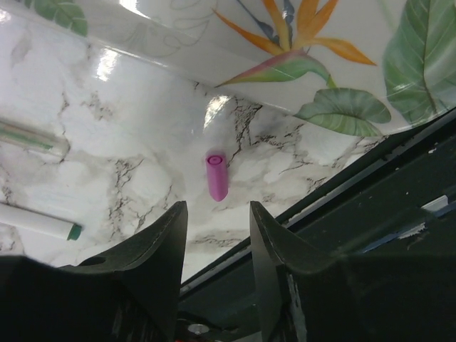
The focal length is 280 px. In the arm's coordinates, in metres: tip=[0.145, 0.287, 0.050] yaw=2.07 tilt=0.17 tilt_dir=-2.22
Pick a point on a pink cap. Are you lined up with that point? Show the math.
Pink cap: at (216, 160)
Going straight down, the gripper lands at: (223, 171)
Gap right in the picture: about -0.005 m
Gap up in the picture: about 0.006 m
Picture right, in the arm's axes = (cos(yaw), sin(yaw)) = (cos(2.07), sin(2.07)) = (-0.479, 0.878)
Picture up, in the arm's axes = (-sin(yaw), cos(yaw)) = (-0.878, -0.479)
Move = gap right * picture right + gap up * picture up = -0.005 * (-0.479, 0.878) + 0.006 * (-0.878, -0.479) = (-0.003, -0.007) m
Target = tip + move = (0.145, 0.287) + (-0.003, -0.007) = (0.142, 0.280) m
Length of the move = sqrt((-0.003)^2 + (-0.007)^2) = 0.008 m
Lined up (within 0.02 m)? 0.008 < 0.02, so yes
